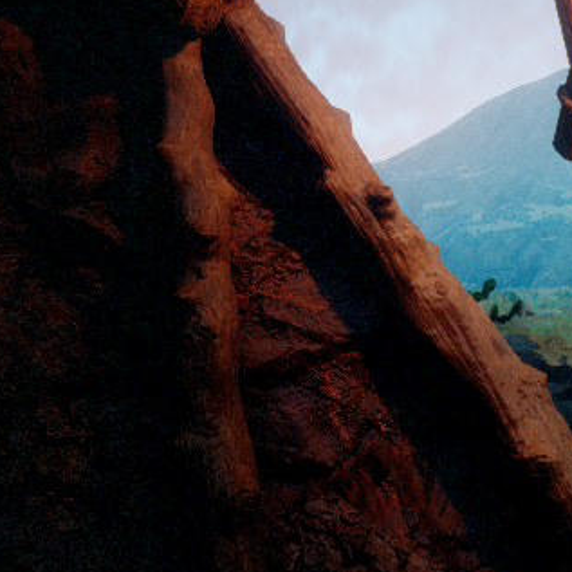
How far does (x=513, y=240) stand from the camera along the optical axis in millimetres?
54044

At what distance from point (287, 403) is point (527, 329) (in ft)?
13.5

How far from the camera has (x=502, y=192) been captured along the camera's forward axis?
69.6 meters

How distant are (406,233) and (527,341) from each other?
140 inches

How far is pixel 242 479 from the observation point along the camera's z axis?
289cm

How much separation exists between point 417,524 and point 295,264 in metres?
1.50

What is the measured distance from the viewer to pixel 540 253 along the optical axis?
50.5m

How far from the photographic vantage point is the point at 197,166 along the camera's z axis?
10.5 ft

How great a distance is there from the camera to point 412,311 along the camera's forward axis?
3128mm

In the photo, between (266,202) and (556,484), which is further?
(266,202)

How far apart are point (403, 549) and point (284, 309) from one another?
53.2 inches

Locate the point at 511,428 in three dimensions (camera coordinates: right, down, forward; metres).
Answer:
(1.10, 0.68, 3.02)

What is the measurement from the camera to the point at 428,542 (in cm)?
316

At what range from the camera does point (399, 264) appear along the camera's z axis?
10.2ft

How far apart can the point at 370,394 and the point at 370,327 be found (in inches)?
14.5

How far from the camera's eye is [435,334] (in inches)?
122

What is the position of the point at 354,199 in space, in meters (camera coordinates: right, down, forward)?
(0.37, -0.49, 3.18)

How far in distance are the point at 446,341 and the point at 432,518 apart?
0.93 metres

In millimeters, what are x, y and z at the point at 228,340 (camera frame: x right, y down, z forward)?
(-307, 264, 3021)
